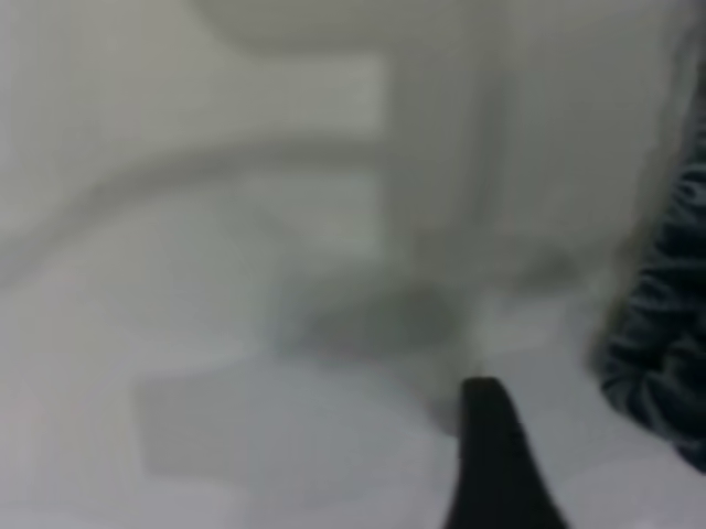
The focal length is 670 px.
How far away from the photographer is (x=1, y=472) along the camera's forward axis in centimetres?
14.9

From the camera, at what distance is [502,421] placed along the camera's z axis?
10.7cm

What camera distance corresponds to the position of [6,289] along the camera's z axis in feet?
0.456

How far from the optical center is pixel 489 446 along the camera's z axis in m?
0.099

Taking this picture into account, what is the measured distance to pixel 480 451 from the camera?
0.324 feet

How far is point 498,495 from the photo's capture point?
0.088 metres
